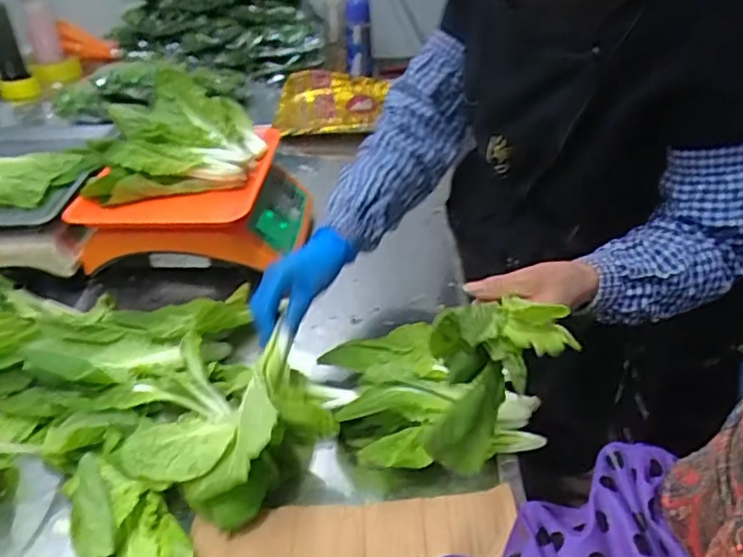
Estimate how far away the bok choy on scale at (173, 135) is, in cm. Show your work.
Opposite edges: (99, 144), (266, 144)
Physical size ≈ 23.0 cm
Size in the image = 266 − 99 = 167 px
Focal length ≈ 600 px
Distance from the camera = focal length × physical size ÷ size in the image = 600 × 23.0 ÷ 167 = 82.6 cm
